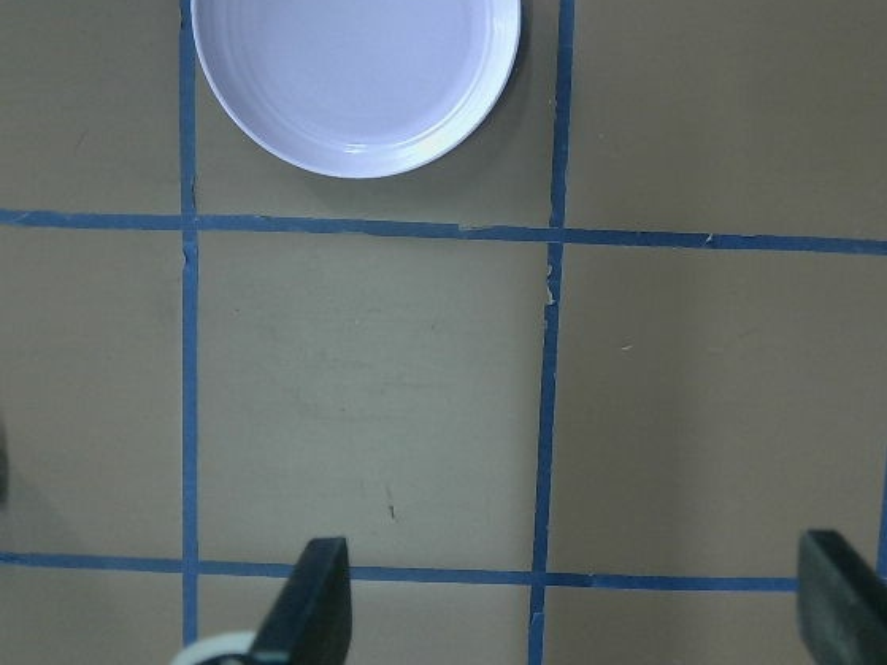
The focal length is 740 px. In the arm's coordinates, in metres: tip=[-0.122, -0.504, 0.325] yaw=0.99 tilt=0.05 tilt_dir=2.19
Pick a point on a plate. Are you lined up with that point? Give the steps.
Plate: pixel (357, 26)
Spot straight below the gripper: (525, 339)
Error right in the image ≈ -0.103 m
Error up in the image ≈ 0.206 m
Image right, in the arm's axes = (cos(yaw), sin(yaw)) = (cos(0.99), sin(0.99)) = (0.549, 0.836)
Image up, in the arm's axes = (-sin(yaw), cos(yaw)) = (-0.836, 0.549)
Move = error right * image right + error up * image up = -0.103 * (0.549, 0.836) + 0.206 * (-0.836, 0.549) = (-0.229, 0.027) m
Goal = tip + move = (-0.122, -0.504) + (-0.229, 0.027) = (-0.351, -0.477) m
Distance to move = sqrt((-0.229)^2 + 0.027^2) = 0.231 m
Lined up (within 0.02 m)? 0.231 >= 0.02, so no
